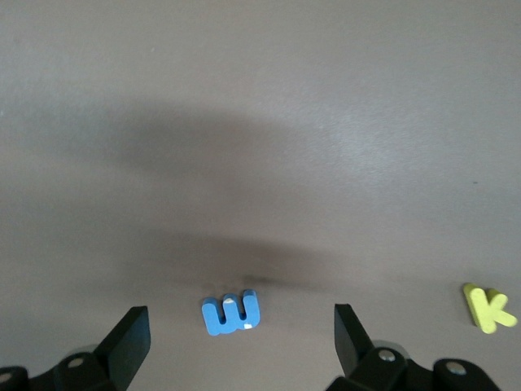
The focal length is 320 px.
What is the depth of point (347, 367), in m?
0.124
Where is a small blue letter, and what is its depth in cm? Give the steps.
Location: (234, 321)
Edges: (203, 318), (258, 307)
Apparent span = sqrt((258 - 203)^2 + (318 - 307)^2) = 56 px
Real span: about 3.7 cm
Depth = focal length * real span / apparent span = 320 * 3.7 / 56 = 21.1 cm
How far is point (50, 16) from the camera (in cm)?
18.2
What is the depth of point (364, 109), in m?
0.188
